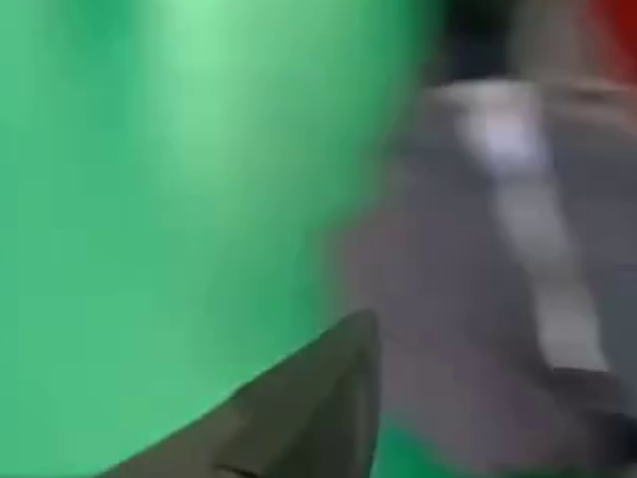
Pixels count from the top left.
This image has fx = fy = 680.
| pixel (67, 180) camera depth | 37 cm |
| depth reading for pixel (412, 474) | 30 cm |
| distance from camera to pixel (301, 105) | 43 cm |
